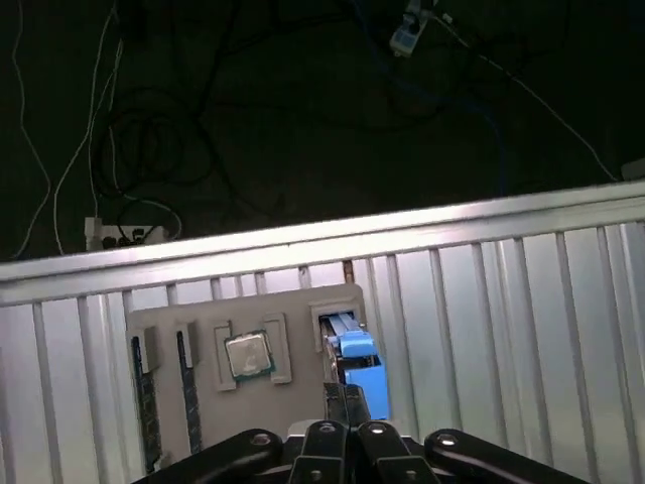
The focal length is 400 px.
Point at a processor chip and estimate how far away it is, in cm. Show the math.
Position in the image: (247, 350)
Endpoints: (244, 334), (254, 376)
Size in pixels = √((254 − 244)² + (376 − 334)²) = 43 px
Physical size ≈ 3.7 cm
Distance from the camera = focal length × physical size ÷ size in pixels = 400 × 3.7 ÷ 43 = 34.4 cm
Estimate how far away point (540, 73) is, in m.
1.222
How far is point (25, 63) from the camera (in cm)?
119.8
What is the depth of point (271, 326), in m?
0.340
